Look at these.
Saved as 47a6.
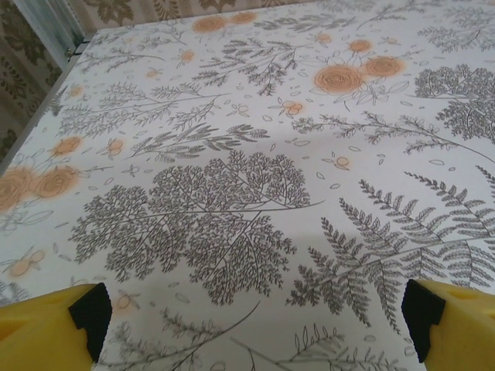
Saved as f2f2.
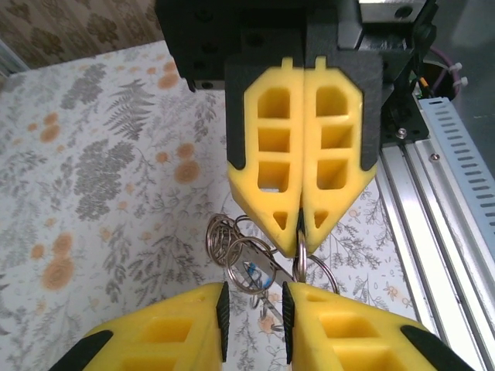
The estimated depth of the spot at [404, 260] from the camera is 0.328 metres.
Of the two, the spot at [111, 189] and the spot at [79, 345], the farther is the spot at [111, 189].
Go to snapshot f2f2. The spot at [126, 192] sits 0.449 metres from the camera.
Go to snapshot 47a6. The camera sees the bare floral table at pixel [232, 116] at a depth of 0.246 metres.
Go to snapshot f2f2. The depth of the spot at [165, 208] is 0.422 metres.
